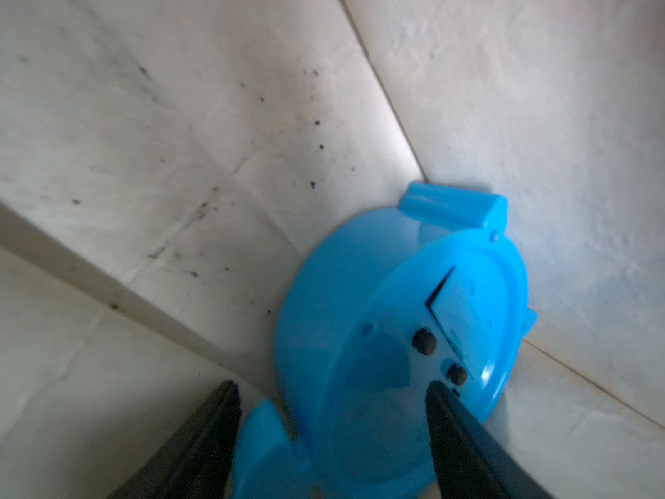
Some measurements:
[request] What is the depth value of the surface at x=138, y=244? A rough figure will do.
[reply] I'd estimate 8 centimeters.
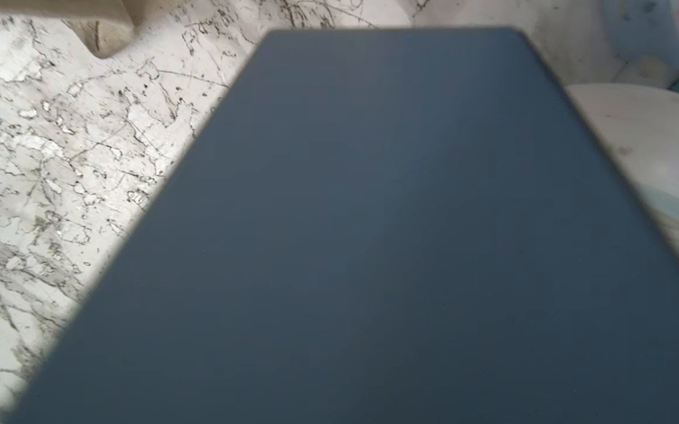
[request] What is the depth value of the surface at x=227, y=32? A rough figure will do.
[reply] I'd estimate 19 centimeters.
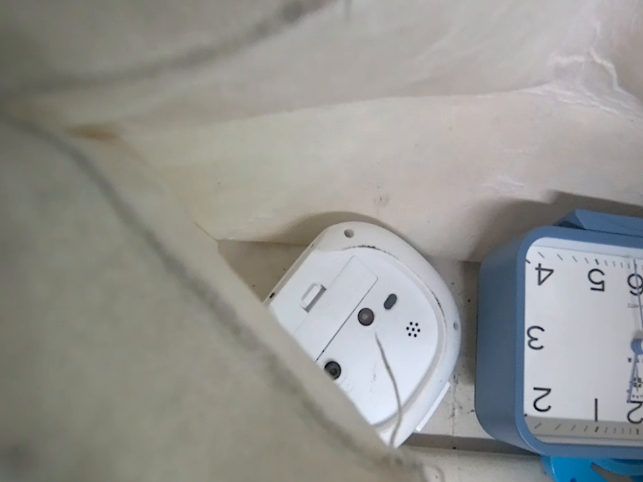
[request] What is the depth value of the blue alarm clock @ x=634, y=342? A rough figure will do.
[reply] I'd estimate 19 centimeters.
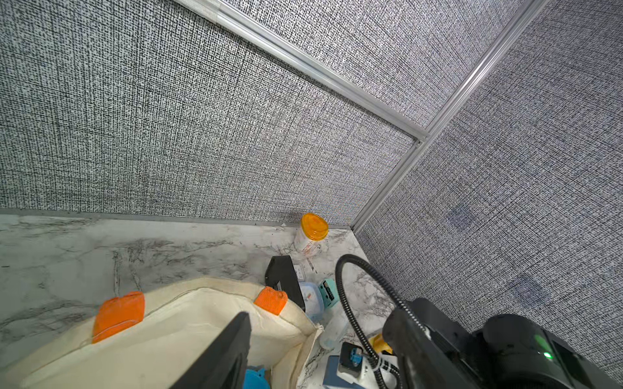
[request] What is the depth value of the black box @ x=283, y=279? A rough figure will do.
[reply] I'd estimate 49 centimeters.
